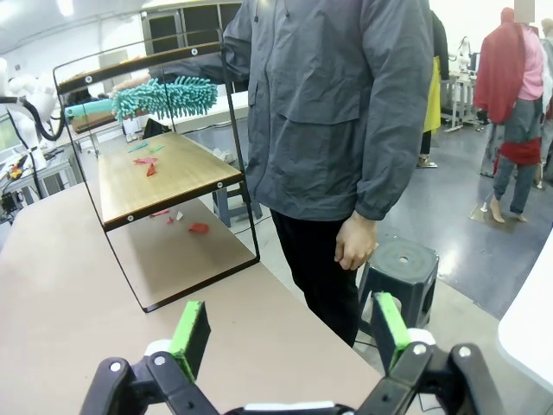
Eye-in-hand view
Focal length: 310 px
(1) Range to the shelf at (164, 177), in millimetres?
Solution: 483 millimetres.
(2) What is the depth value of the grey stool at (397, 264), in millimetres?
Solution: 1097 millimetres.
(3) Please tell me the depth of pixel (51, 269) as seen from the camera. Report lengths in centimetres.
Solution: 62.2 centimetres.
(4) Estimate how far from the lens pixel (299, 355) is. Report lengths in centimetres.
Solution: 34.9 centimetres.
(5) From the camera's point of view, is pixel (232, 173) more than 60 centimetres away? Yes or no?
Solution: No.
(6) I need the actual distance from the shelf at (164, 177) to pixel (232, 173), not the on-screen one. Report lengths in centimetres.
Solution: 11.8 centimetres.
